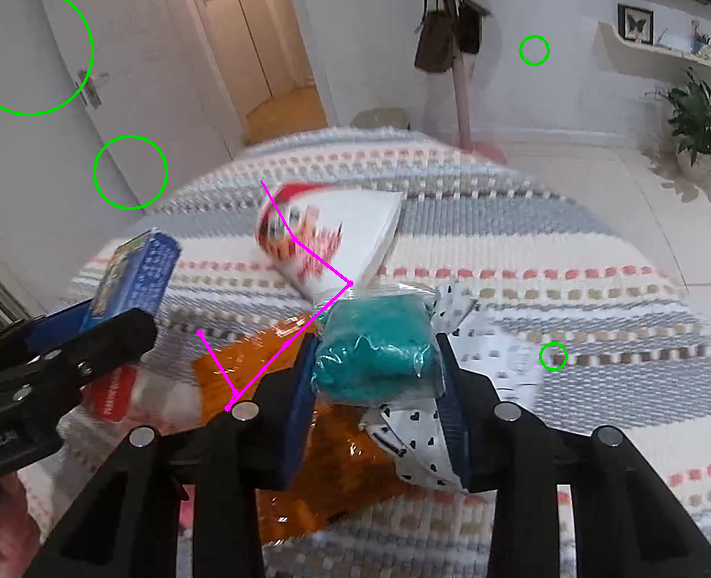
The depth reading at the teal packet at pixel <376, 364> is 10 cm.
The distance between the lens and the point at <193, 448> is 7 cm.
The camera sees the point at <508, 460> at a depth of 7 cm.
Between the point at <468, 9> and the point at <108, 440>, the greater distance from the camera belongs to the point at <468, 9>.
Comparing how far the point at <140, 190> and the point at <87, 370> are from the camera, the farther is the point at <140, 190>.
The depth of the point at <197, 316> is 23 cm.
